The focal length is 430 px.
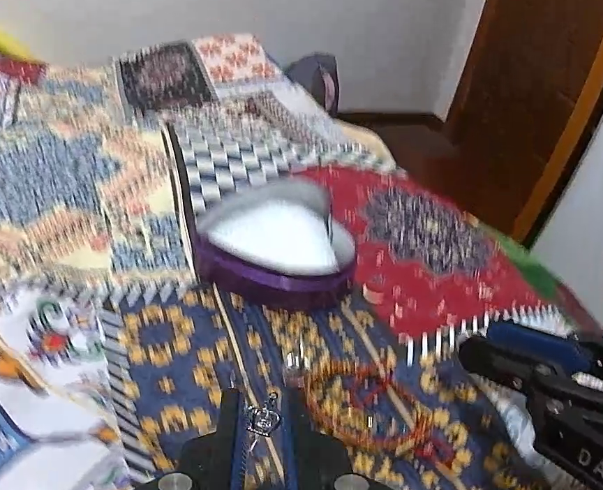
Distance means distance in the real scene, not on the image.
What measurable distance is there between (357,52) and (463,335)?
1746 millimetres

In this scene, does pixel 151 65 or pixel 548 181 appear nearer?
pixel 151 65

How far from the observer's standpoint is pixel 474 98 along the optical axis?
6.395ft

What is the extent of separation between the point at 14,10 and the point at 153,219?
4.030 feet

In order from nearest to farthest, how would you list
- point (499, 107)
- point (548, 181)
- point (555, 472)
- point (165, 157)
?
point (555, 472)
point (165, 157)
point (548, 181)
point (499, 107)

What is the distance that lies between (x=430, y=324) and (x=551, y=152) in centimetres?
174.3

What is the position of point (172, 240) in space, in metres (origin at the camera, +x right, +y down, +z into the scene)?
(-0.089, -0.004, 0.287)

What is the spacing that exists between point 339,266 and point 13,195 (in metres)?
0.25

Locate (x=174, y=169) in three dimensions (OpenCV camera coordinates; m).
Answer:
(-0.102, -0.063, 0.336)

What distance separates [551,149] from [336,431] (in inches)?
72.19

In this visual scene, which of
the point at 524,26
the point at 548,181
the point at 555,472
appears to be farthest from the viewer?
the point at 524,26

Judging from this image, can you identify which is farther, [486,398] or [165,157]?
[165,157]

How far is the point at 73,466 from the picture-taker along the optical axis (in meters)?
0.13

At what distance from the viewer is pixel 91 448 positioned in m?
0.14

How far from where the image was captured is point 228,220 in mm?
284

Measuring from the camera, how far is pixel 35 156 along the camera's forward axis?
1.024 feet

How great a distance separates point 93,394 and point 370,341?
0.491ft

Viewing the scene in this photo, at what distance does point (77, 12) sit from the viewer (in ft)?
3.52

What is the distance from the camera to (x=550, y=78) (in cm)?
152.8

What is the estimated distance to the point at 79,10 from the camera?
107.2cm

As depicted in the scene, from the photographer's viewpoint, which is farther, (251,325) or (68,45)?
(68,45)

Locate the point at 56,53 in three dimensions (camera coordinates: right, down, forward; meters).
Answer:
(-0.764, -0.646, 1.120)

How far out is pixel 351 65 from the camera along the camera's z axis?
1.77 m
